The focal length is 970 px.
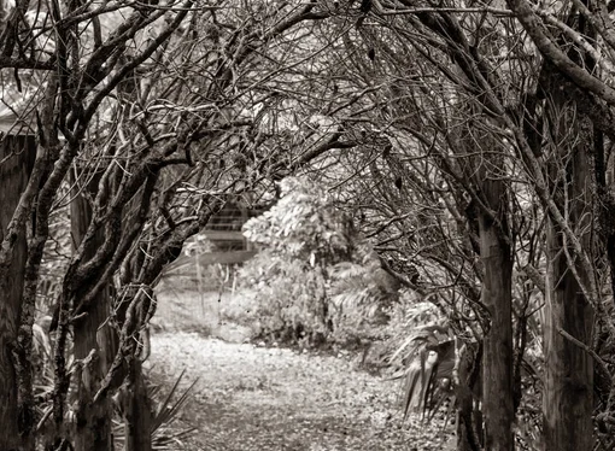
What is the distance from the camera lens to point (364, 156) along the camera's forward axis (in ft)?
16.8

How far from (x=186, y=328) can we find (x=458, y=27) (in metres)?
13.3

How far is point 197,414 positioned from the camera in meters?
10.9

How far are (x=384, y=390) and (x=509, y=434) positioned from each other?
24.4 ft

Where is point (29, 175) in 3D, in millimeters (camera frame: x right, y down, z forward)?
(-1076, -194, 3731)

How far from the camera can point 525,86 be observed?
154 inches

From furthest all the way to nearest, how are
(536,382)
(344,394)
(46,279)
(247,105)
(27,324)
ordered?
(344,394) → (46,279) → (536,382) → (247,105) → (27,324)

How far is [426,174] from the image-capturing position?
16.5 feet

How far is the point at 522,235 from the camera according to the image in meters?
5.17

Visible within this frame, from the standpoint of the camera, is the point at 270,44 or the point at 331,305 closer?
the point at 270,44

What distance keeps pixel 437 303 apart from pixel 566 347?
1.30 metres

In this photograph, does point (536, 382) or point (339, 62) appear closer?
point (339, 62)

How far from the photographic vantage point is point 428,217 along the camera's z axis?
5.43 metres

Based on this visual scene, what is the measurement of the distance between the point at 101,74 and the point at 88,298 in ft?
3.18

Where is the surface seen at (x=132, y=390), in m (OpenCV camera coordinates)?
(-0.93, 0.87, 5.10)

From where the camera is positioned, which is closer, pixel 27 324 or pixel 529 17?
pixel 529 17

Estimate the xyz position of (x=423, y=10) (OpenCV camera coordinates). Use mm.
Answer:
(316, -585, 2620)

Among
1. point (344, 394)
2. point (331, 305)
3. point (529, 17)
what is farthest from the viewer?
point (331, 305)

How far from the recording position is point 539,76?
3.74m

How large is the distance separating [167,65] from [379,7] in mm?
1521

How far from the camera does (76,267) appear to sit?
3969mm

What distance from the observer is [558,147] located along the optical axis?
351cm

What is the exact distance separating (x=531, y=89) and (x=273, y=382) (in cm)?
949
